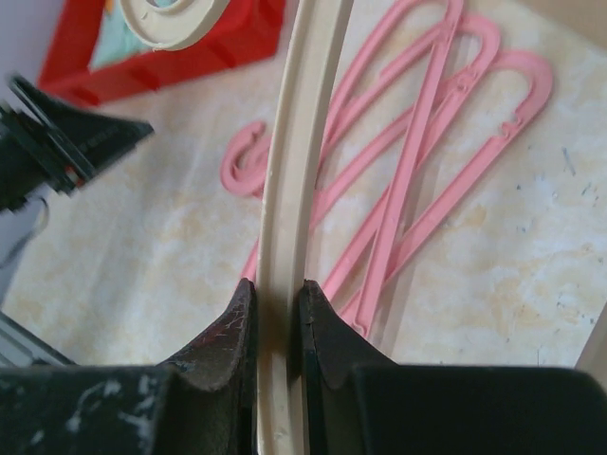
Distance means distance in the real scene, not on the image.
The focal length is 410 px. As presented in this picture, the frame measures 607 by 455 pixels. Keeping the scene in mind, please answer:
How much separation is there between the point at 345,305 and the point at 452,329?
8.8 cm

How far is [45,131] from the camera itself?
351 mm

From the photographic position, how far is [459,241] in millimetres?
334

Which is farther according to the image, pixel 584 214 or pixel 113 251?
pixel 113 251

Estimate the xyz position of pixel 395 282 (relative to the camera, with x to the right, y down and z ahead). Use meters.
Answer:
(0.079, 0.047, 0.350)

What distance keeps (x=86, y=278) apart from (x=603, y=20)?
627mm

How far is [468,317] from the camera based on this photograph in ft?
1.032

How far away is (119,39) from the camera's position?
66.9 cm

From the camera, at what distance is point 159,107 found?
1.949ft

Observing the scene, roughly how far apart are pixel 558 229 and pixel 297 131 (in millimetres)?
264

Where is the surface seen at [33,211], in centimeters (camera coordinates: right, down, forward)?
(-46.5, -2.7, 69.5)

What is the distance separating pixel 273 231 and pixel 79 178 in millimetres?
324

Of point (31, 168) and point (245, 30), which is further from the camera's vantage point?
point (245, 30)

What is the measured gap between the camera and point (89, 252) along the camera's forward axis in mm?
580

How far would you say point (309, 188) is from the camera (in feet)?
0.402

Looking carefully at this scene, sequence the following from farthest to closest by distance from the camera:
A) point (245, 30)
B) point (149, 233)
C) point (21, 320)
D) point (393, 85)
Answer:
point (21, 320) → point (149, 233) → point (245, 30) → point (393, 85)

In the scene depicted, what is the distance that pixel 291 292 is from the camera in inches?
4.88
